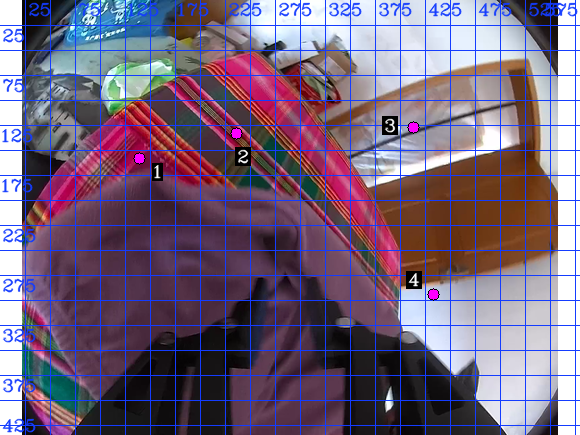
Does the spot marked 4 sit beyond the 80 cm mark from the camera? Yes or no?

yes

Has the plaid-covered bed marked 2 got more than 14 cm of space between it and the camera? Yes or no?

yes

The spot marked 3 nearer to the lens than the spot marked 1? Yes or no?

no

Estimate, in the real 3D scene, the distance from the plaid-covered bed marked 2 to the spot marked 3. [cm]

163.3

